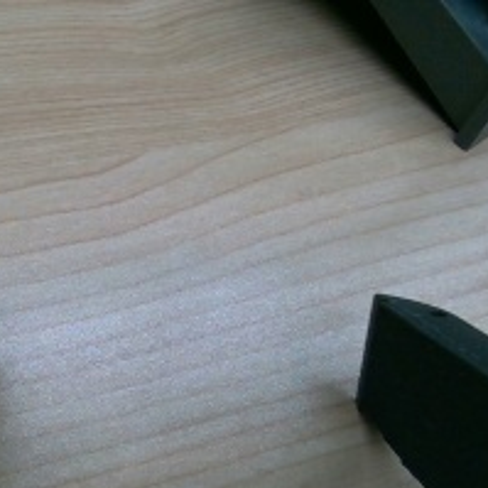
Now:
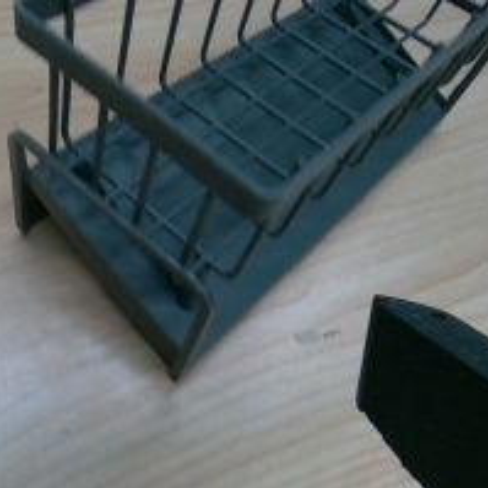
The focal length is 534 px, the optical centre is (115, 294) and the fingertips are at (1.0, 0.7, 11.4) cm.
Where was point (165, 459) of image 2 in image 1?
[460, 241]
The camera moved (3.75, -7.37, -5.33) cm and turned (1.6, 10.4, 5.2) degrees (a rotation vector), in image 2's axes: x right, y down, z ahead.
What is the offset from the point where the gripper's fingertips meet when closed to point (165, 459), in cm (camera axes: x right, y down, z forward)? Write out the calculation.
Match in image 1: (460, 241)
Lens distortion: small
With the camera's turn undone = (460, 241) rotated by (-1.6, -10.4, -5.2) degrees = (330, 236)
Parallax in y = 236 - 459 = -223 px
Pixels from centre = 236 - 294 = -58 px
Depth = (focal length * move down - pixels from centre * move ahead) / parallax = (534 * (-7.37) - (-58) * (-5.33)) / (-223) = (-3935.58 - 309.14) / (-223) = -4244.72 / (-223) = 19.0 cm
Right of the camera = (x - centre x) * depth / focal length = (165 - 115) * 19.0 / 534 = 1.8 cm
Down from the camera = (y - centre y) * depth / focal length = (459 - 294) * 19.0 / 534 = 5.9 cm
From the fingertips = (right, down, depth) - fingertips = (1.8, 5.9, 19.0) - (1.0, 0.7, 11.4) = (0.8, 5.2, 7.6) cm
If I closed now, would that point be between the fingertips? no
